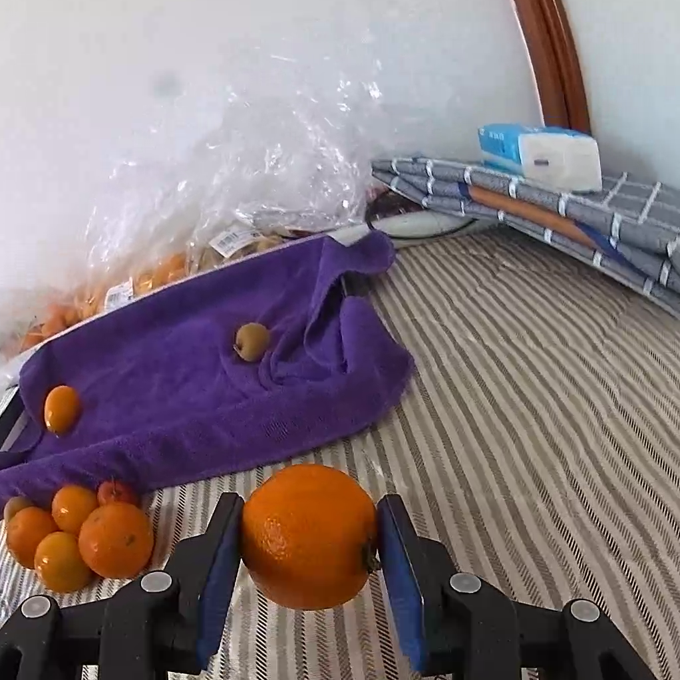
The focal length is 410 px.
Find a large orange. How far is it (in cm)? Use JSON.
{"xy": [308, 534], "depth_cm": 10.0}
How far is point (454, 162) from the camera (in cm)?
28.9
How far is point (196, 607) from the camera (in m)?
0.07
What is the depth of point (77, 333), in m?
0.38
